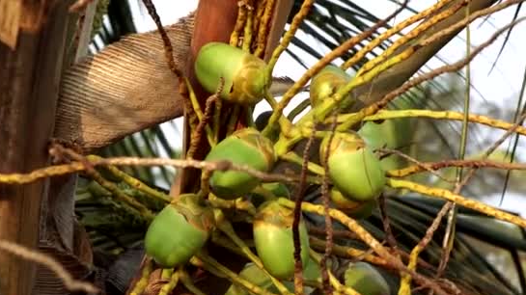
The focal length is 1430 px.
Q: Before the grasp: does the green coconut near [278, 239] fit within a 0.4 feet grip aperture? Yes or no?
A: Yes.
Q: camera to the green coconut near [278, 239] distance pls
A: About 6.5 feet.
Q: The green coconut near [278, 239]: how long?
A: About 0.4 feet.
